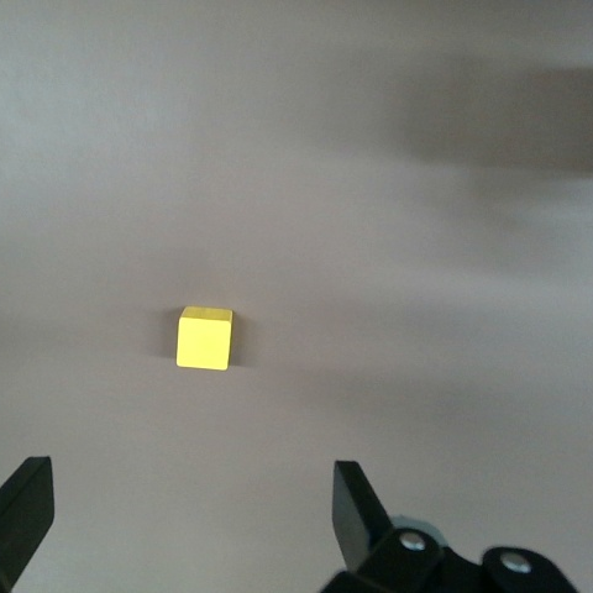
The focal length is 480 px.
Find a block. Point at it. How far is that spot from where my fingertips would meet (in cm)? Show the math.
Where the fingertips would meet: at (197, 472), depth ≈ 16.4 cm
Block: at (205, 337), depth ≈ 45.4 cm
Ahead = object depth − fingertip depth = 45.4 − 16.4 = 29.0 cm
Right of the fingertips ≈ -1.1 cm
Down from the fingertips ≈ -2.2 cm
Straight-line distance = √(ahead² + right² + down²) = √(29.0² + (-1.1)² + (-2.2)²) = 29.1 cm
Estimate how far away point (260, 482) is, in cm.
54.3
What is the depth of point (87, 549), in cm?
57.2
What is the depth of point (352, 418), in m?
0.522
